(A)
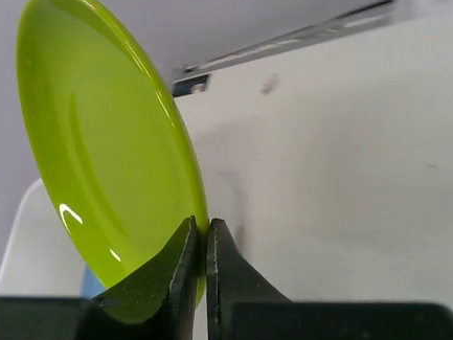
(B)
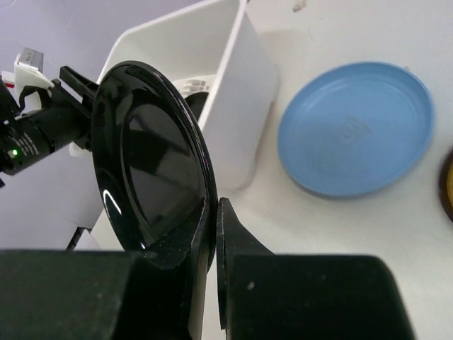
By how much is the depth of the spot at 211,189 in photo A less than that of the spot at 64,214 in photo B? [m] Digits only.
0.111

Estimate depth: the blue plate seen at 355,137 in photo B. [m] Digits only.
0.383

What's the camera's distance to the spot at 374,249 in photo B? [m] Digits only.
0.327

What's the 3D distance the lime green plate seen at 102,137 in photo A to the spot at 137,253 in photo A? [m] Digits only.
0.062

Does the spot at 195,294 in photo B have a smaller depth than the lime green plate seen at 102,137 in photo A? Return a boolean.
True

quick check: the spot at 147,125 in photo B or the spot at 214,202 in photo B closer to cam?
spot at 214,202 in photo B

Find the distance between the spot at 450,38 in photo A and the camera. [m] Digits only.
0.397

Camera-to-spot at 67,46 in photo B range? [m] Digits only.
0.560

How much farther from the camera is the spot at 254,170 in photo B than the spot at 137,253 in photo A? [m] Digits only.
0.250

